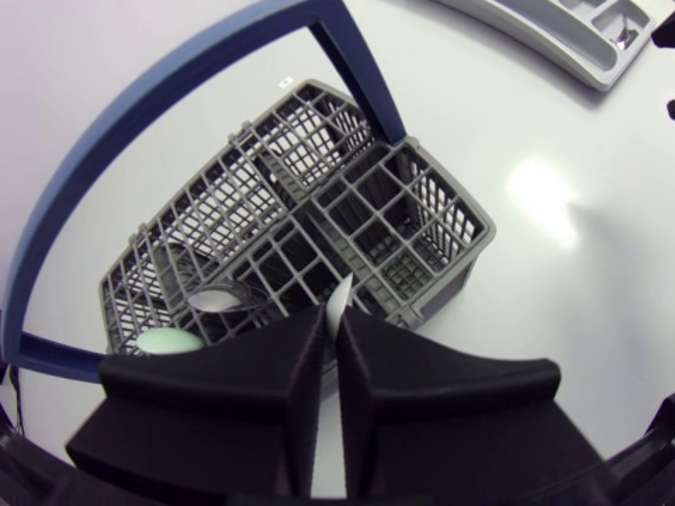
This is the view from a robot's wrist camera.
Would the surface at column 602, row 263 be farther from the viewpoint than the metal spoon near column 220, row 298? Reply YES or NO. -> YES.
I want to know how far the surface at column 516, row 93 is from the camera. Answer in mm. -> 260 millimetres.
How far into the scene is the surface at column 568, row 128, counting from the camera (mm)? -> 233 millimetres.
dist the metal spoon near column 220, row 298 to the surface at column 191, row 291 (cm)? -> 2.9 centimetres.
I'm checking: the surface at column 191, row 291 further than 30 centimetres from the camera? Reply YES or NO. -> NO.
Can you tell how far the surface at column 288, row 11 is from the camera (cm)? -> 6.8 centimetres.
